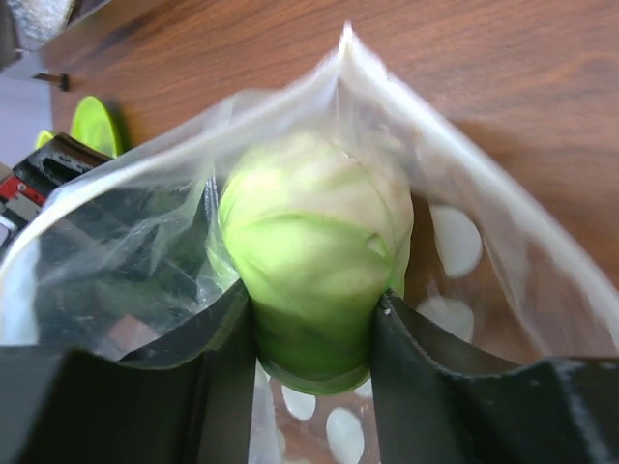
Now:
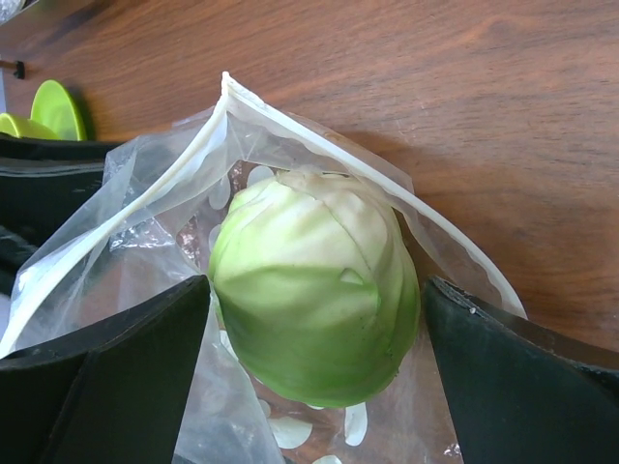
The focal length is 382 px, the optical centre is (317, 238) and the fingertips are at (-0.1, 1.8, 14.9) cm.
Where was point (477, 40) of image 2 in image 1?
[565, 80]
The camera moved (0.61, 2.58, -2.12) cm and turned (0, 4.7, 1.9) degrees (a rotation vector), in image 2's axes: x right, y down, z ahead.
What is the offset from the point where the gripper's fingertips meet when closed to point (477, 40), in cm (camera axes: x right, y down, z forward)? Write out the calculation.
Match in image 1: (565, 80)
Lens distortion: small
With the camera's turn undone = (565, 80) rotated by (0, -4.7, -1.9) degrees = (518, 80)
Disparity in x = 518 - 477 = 41 px
Pixels from centre = 518 - 317 = 201 px
Depth = (focal length · move right - pixels from centre · move ahead) / disparity = (382 · 0.61 - 201 · (-2.12)) / 41 = (233.02 - (-426.12)) / 41 = 659.14 / 41 = 16.1 cm
Right of the camera ≈ 6.8 cm
Down from the camera ≈ -8.5 cm
From the fingertips = (right, down, depth) - fingertips = (6.8, -8.5, 16.1) - (-0.1, 1.8, 14.9) = (6.9, -10.3, 1.2) cm
Would the fingertips close on that exact spot? no
